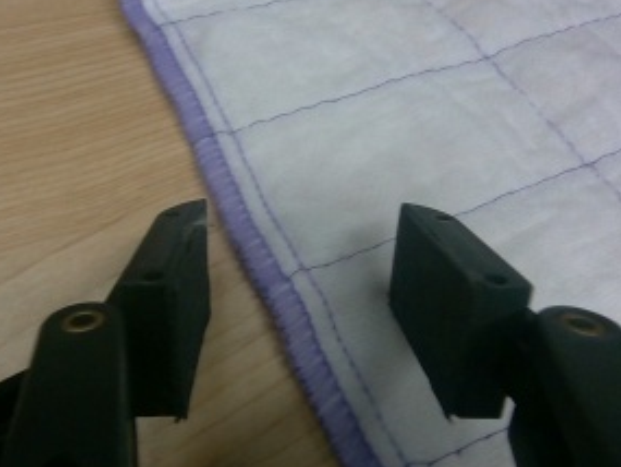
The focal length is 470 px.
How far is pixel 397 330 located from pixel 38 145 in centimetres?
10.5

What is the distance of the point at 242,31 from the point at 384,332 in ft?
0.34

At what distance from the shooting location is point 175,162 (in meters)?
0.12

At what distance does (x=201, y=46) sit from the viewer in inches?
5.75

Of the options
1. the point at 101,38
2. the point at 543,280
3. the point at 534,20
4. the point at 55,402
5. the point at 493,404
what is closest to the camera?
the point at 55,402

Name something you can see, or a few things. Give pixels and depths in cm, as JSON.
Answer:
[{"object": "cloth", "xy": [476, 108], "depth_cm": 14.6}]

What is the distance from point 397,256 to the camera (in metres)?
0.10

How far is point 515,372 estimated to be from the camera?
2.88 inches

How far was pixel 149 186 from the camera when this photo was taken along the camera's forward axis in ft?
0.39

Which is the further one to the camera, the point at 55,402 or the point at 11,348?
the point at 11,348

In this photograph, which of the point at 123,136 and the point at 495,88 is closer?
the point at 123,136

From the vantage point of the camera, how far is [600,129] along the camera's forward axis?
146 mm

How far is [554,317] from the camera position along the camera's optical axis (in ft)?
0.23

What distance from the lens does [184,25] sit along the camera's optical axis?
0.15 m

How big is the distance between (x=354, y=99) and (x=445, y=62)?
35mm

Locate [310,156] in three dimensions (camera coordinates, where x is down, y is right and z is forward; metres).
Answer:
(-0.021, 0.000, 0.130)

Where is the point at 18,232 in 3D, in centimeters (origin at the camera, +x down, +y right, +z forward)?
(0.0, -7.2, 10.9)
